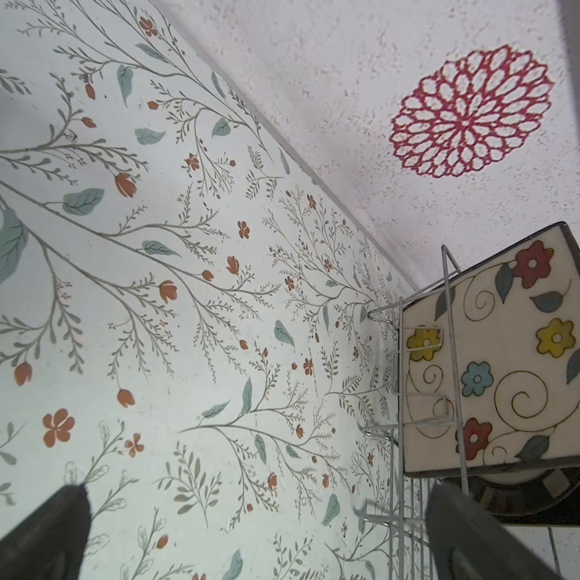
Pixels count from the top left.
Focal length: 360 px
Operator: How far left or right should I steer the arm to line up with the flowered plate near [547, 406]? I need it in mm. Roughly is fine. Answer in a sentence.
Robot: With respect to the gripper tips, the lateral displacement of the flowered plate near [547, 406] is 245mm right.
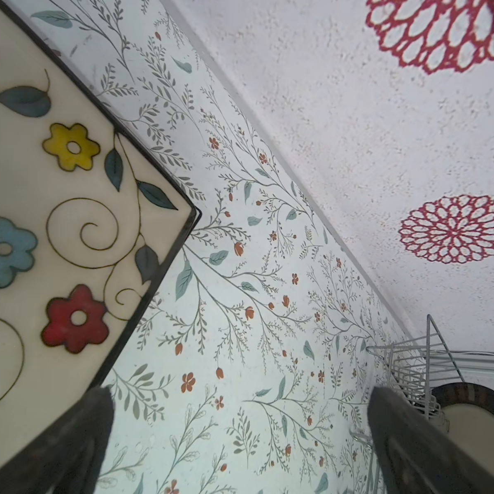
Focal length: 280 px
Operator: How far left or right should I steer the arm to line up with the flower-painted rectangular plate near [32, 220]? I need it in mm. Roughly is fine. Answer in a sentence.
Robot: With respect to the gripper tips, the lateral displacement of the flower-painted rectangular plate is 131mm left.
